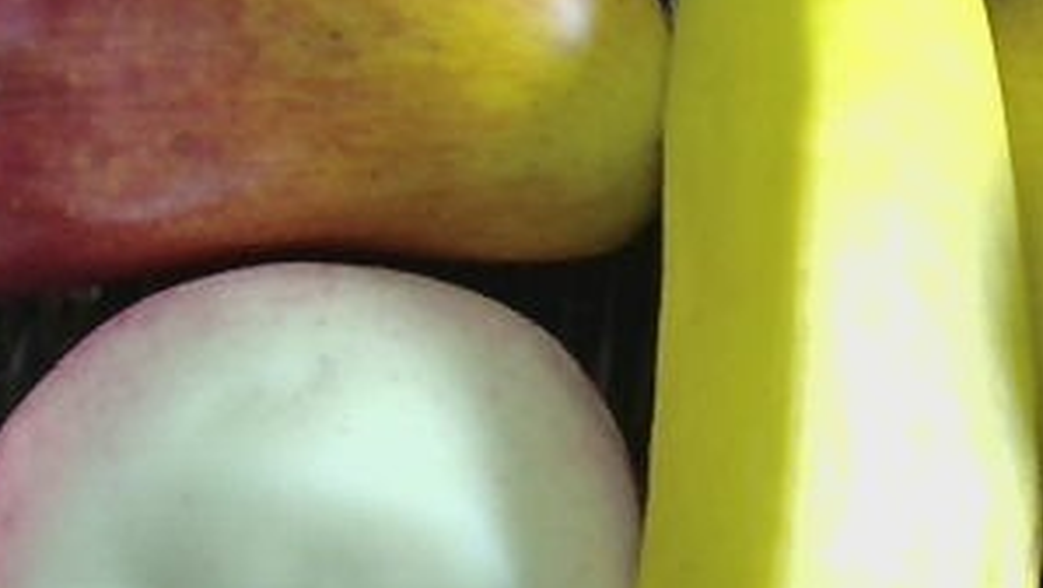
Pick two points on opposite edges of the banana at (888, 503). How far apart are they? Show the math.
True span ≈ 3.7 cm
Edge pixels: (652, 456), (1033, 532)
Span in the image = √((1033 − 652)² + (532 − 456)²) = 389 px
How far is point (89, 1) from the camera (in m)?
0.17
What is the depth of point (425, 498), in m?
0.16
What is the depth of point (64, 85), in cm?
17.3
